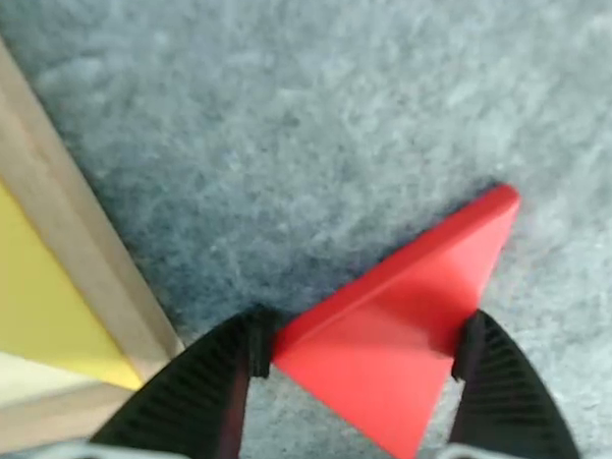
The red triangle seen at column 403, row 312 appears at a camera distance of 10.6 cm.
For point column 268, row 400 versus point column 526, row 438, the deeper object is point column 268, row 400.
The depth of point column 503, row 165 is 9.6 cm.
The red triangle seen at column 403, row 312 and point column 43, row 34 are 8.9 cm apart.
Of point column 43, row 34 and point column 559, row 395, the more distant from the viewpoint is point column 559, row 395.
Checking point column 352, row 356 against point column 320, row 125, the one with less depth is point column 320, row 125.
